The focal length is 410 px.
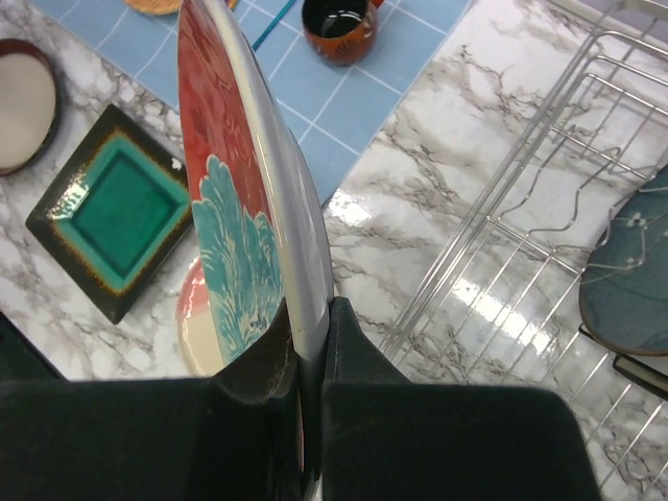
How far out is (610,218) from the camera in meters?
0.40

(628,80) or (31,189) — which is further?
(31,189)

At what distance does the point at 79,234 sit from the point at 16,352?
0.20m

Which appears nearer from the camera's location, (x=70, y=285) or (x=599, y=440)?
(x=599, y=440)

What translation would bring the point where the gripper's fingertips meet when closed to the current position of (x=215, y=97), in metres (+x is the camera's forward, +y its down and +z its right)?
(0.045, -0.093, -0.052)

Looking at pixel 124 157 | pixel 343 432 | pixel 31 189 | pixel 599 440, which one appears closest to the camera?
pixel 343 432

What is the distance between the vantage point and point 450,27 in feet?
1.49

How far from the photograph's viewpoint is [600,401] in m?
0.40

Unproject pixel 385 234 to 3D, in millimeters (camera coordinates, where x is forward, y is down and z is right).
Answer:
(457, -20, 54)

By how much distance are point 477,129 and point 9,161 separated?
64.1cm

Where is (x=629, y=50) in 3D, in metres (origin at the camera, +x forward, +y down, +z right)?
(0.412, -0.205, 0.298)

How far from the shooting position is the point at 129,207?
20.72 inches

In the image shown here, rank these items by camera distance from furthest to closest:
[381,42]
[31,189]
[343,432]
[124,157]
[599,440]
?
[31,189] → [124,157] → [381,42] → [599,440] → [343,432]

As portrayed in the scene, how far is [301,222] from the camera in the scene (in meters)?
0.09

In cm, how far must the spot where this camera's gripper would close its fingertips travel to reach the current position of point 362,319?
31.4

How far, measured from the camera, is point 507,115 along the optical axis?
1.428 feet

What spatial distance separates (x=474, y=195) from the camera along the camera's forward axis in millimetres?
439

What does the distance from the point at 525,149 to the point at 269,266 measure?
35.5 cm

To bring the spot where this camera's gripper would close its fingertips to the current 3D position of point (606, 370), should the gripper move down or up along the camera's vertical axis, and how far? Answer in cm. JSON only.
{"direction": "down", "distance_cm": 9.5}

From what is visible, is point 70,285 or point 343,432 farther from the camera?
point 70,285

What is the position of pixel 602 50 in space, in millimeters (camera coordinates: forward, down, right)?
(419, -209, 275)

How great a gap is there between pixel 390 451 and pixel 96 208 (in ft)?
1.99

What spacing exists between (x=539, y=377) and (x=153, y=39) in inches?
24.67

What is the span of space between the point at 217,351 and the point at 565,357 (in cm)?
37.9

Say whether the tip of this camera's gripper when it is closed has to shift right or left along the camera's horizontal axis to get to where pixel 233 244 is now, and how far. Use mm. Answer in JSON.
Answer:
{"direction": "left", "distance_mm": 56}

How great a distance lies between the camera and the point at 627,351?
10.81 inches

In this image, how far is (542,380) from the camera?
410 mm
